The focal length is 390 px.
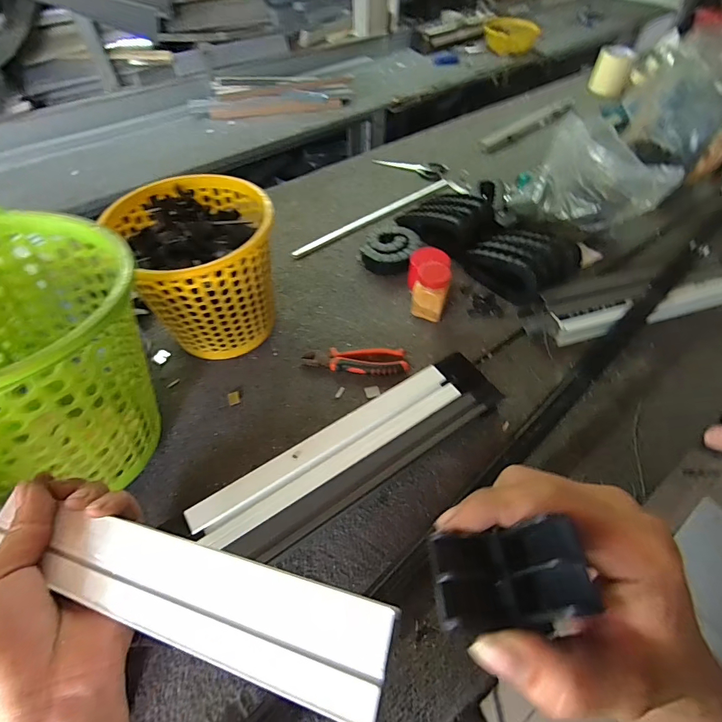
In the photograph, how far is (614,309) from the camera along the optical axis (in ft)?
2.00

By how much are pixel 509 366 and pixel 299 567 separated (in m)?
0.40

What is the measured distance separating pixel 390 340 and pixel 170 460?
13.71 inches

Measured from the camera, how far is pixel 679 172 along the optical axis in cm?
63.8

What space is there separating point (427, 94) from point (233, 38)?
0.83 m

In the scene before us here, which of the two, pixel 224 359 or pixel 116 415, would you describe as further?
pixel 224 359

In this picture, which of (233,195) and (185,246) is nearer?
(185,246)

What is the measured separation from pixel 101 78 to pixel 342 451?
173.8cm

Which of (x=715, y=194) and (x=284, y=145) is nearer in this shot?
(x=715, y=194)

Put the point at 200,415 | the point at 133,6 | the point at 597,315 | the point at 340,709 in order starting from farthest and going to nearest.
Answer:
the point at 133,6 > the point at 597,315 > the point at 200,415 > the point at 340,709

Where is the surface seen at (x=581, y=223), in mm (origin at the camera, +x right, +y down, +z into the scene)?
(390, -243, 695)

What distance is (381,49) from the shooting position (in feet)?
6.43

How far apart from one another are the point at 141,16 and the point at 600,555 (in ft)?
6.32

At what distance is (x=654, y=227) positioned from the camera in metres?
0.83

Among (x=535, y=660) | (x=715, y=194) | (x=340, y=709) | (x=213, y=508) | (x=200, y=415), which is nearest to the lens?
(x=535, y=660)

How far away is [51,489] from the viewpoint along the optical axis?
0.25 meters

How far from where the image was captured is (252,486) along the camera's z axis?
433mm

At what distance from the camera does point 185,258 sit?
47.2 cm

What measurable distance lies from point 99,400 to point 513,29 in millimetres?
2786

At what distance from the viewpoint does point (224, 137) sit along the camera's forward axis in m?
1.48

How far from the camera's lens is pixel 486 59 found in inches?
76.28

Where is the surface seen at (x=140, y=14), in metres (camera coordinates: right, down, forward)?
(-0.754, -1.185, 1.341)

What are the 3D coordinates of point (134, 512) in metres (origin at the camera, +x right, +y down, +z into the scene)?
(-0.153, 0.103, 0.265)
